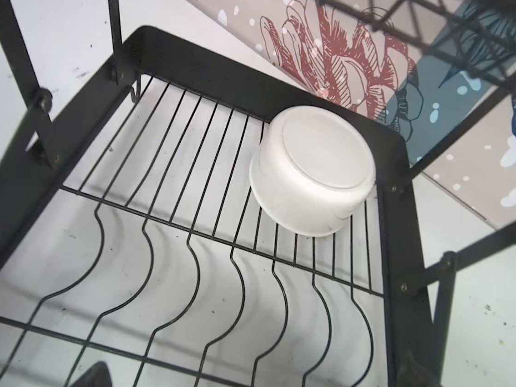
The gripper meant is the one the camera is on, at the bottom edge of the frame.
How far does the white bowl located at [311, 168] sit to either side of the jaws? My estimate is 2 in to the right.
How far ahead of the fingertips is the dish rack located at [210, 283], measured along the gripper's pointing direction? 5 in from the fingertips.
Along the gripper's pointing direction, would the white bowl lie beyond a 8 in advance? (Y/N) N
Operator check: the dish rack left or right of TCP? The answer is left.
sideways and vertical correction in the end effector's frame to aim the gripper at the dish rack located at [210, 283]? It's 1 in to the left and 3 in down in the gripper's frame.
